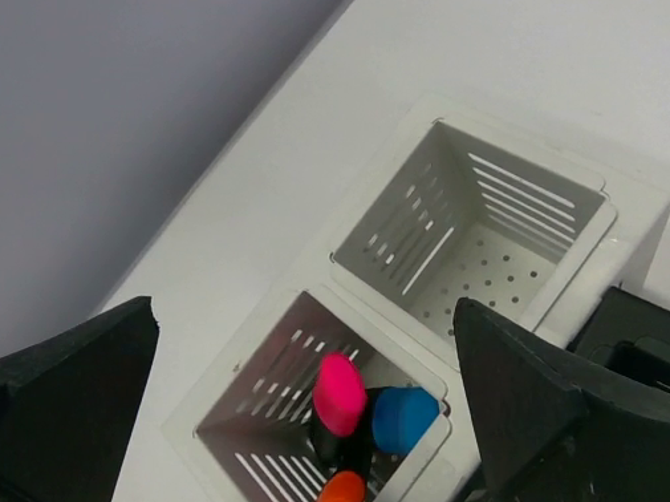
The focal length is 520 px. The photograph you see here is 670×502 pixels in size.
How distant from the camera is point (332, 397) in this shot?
21.7 cm

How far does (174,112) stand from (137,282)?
0.153 metres

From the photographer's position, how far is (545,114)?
345 mm

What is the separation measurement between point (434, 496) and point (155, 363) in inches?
11.14

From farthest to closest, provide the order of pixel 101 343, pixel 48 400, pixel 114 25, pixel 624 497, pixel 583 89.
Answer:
pixel 114 25
pixel 583 89
pixel 101 343
pixel 48 400
pixel 624 497

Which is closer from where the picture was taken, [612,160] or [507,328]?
[507,328]

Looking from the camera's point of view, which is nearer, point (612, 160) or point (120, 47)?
point (612, 160)

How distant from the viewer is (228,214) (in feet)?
1.390

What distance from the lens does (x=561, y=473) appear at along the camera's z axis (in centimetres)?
8.3

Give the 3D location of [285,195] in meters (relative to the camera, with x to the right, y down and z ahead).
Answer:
(-0.039, -0.043, 0.406)

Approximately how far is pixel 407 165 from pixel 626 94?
0.197 metres

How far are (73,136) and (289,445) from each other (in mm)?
299

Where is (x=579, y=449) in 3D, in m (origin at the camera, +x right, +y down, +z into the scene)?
(0.036, 0.029, 0.078)

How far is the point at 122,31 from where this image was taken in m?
0.392

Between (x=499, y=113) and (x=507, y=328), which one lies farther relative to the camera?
(x=499, y=113)

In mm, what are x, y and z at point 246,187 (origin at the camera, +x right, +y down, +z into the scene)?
(-73, -52, 427)

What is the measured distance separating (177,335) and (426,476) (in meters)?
0.273

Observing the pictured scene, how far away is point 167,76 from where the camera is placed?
0.435 meters

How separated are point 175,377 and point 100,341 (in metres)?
0.288

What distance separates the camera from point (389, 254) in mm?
249

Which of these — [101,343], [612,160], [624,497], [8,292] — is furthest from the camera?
[8,292]

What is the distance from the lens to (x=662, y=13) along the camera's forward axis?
1.114ft

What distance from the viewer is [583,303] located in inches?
6.79
